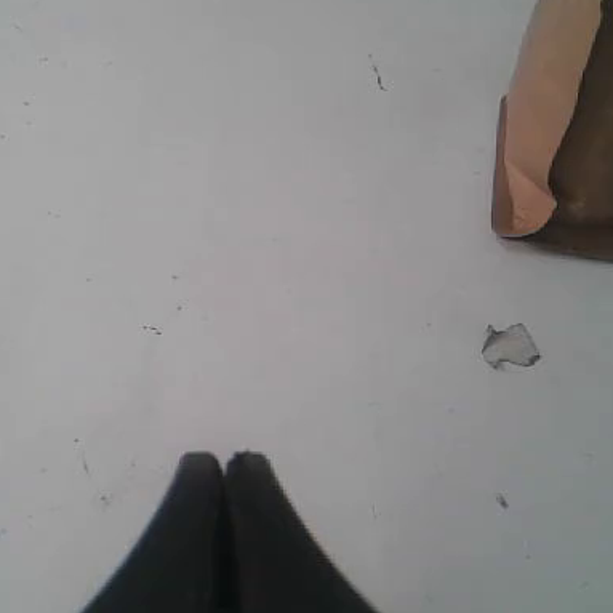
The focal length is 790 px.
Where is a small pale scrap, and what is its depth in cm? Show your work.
Pixel: (511, 344)
Edges: (483, 348), (533, 343)
Size in the image = √((533 - 483)² + (348 - 343)²) = 50 px
Physical size ≈ 1.8 cm
Distance from the camera = focal length × physical size / size in the image = 790 × 1.8 / 50 = 28.4 cm
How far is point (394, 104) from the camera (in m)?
0.425
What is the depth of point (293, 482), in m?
0.257
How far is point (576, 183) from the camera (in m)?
0.308
